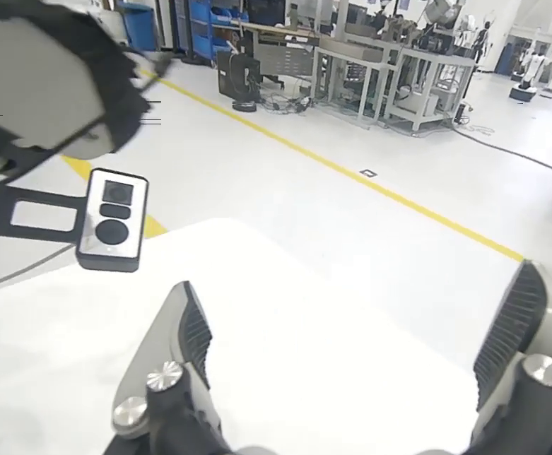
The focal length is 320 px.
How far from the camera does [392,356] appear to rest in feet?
1.246

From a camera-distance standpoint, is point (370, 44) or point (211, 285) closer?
point (211, 285)

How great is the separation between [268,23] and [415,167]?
269.0cm

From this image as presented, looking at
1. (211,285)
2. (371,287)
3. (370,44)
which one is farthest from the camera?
(370,44)

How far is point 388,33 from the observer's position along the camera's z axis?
3.750 m

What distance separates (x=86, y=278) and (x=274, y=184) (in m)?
1.910

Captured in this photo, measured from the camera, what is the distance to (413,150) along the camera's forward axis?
10.388 ft

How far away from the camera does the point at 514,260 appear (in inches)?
67.02

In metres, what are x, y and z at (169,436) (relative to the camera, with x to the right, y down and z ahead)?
(-0.022, 0.045, 0.069)

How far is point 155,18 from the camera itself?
16.098 feet

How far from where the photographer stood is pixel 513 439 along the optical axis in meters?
0.048

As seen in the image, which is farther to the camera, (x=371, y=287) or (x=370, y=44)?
(x=370, y=44)

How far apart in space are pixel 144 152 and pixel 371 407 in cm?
254.6

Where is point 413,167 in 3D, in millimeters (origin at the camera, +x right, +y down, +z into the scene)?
(1302, -566, 2817)

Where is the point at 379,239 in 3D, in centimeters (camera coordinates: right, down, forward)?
(64.4, 7.4, 183.8)

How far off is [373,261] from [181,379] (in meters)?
1.689

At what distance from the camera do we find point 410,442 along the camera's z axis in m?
0.283

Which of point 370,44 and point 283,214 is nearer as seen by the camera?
point 283,214

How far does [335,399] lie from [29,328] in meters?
0.344

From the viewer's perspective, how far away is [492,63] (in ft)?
17.380

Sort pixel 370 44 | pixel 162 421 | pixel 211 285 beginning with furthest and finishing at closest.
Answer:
pixel 370 44, pixel 211 285, pixel 162 421

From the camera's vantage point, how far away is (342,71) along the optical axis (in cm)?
404.7
